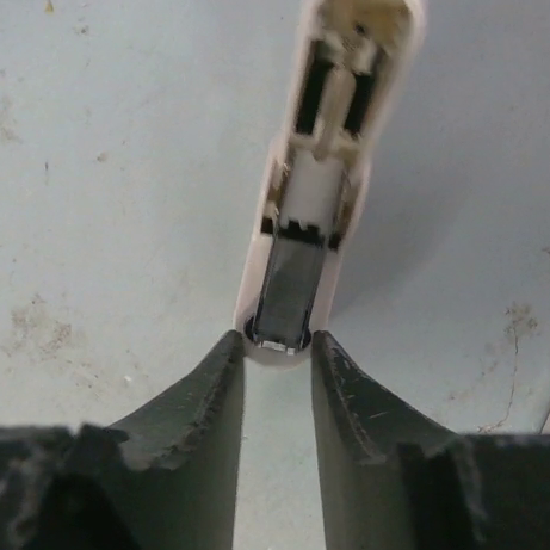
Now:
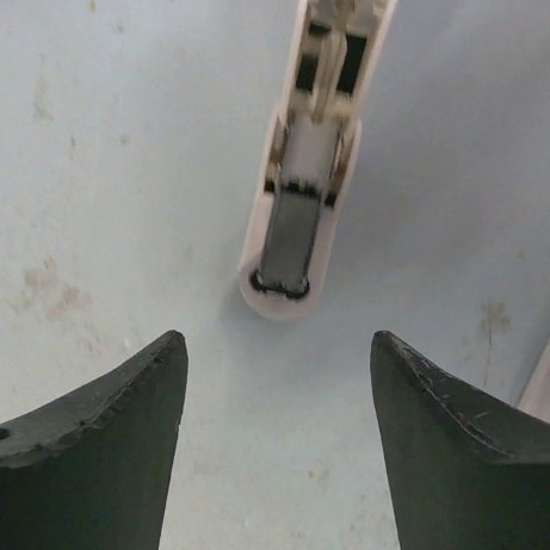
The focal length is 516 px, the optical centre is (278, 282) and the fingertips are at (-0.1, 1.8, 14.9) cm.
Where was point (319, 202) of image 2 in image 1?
[322, 246]
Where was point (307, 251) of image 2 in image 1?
[307, 303]
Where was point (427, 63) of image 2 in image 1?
[438, 44]
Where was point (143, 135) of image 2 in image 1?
[122, 151]
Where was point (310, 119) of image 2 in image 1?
[313, 157]
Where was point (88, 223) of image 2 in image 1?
[73, 254]
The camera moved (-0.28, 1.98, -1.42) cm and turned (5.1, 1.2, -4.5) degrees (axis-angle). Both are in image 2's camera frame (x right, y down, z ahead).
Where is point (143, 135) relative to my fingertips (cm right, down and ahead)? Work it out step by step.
Same point in image 1: (122, 151)
Lens distortion: small
Corrected for the turn = (122, 151) rotated by (-5.1, -1.2, 4.5) degrees = (122, 186)
Disparity in y = 186 − 135 = 51 px
Pixels from centre = 186 − 282 = -96 px
Depth = (focal length × move down − pixels from centre × move ahead) ÷ disparity = (516 × 1.98 − (-96) × (-1.42)) ÷ 51 = (1021.68 − 136.32) ÷ 51 = 885.36 ÷ 51 = 17.4 cm
Right of the camera = (x − centre x) × depth ÷ focal length = (143 − 278) × 17.4 ÷ 516 = -4.6 cm
Down from the camera = (y − centre y) × depth ÷ focal length = (135 − 282) × 17.4 ÷ 516 = -5.0 cm
From the fingertips = (right, down, depth) − fingertips = (-4.6, -5.0, 17.4) − (-0.1, 1.8, 14.9) = (-4.5, -6.8, 2.5) cm
Between the fingers? no
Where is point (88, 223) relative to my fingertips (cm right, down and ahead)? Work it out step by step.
Same point in image 1: (73, 254)
Lens distortion: small
Corrected for the turn = (73, 254) rotated by (-5.1, -1.2, 4.5) degrees = (62, 283)
Disparity in y = 283 − 223 = 60 px
Pixels from centre = 283 − 282 = 1 px
Depth = (focal length × move down − pixels from centre × move ahead) ÷ disparity = (516 × 1.98 − 1 × (-1.42)) ÷ 60 = (1021.68 − (-1.42)) ÷ 60 = 1023.1 ÷ 60 = 17.1 cm
Right of the camera = (x − centre x) × depth ÷ focal length = (88 − 278) × 17.1 ÷ 516 = -6.3 cm
Down from the camera = (y − centre y) × depth ÷ focal length = (223 − 282) × 17.1 ÷ 516 = -2.0 cm
From the fingertips = (right, down, depth) − fingertips = (-6.3, -2.0, 17.1) − (-0.1, 1.8, 14.9) = (-6.2, -3.8, 2.2) cm
Between the fingers? no
